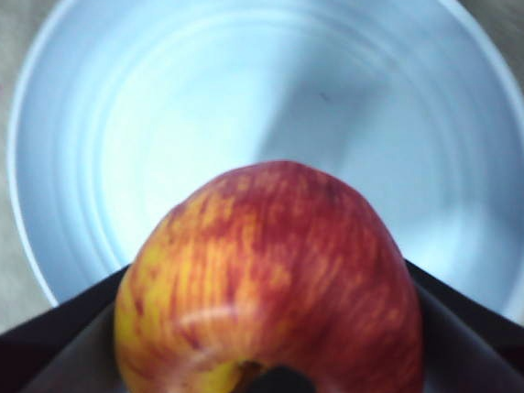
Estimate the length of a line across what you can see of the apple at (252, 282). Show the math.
Physical size ≈ 6.1 cm
Opposite edges: (122, 282), (410, 282)
Size in pixels = 410 − 122 = 288 px
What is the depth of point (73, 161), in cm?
19.2
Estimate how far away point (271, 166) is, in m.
0.096
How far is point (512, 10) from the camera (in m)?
0.143
